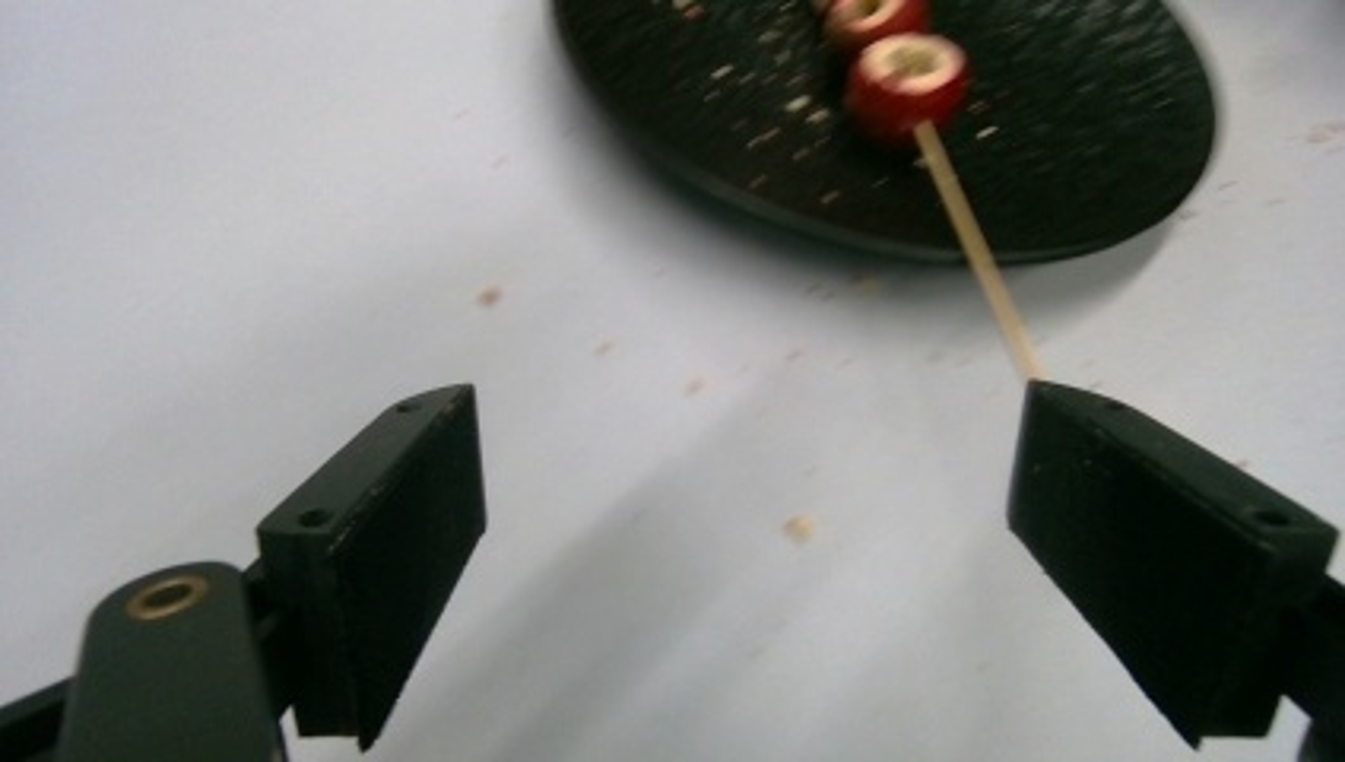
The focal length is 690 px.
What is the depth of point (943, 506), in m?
0.155
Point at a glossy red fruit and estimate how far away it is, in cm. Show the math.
Pixel: (908, 71)
Edges: (848, 90), (965, 90)
Apparent size = 965 - 848 = 117 px
Physical size ≈ 3.2 cm
Depth = focal length · physical size / apparent size = 690 · 3.2 / 117 = 18.9 cm
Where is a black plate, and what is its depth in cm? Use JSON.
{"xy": [1080, 134], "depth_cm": 20.7}
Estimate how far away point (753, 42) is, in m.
0.219
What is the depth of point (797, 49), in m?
0.221
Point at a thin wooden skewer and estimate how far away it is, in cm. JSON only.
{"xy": [927, 134], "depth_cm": 19.4}
